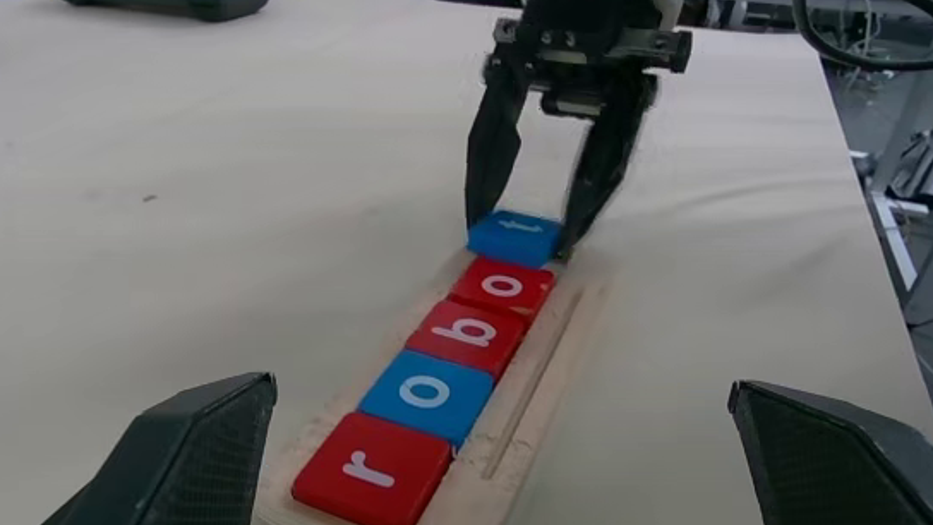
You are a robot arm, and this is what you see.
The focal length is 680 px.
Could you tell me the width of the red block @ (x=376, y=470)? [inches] 1.4 inches.
